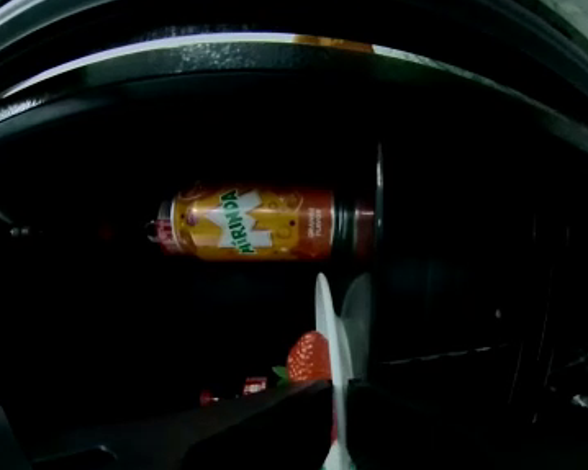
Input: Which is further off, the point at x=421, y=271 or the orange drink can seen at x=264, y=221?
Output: The point at x=421, y=271.
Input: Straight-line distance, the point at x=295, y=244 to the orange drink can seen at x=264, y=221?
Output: 1.0 in.
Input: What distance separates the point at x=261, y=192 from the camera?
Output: 6.5 in.
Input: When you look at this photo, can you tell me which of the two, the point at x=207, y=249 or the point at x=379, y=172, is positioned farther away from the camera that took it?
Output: The point at x=207, y=249.
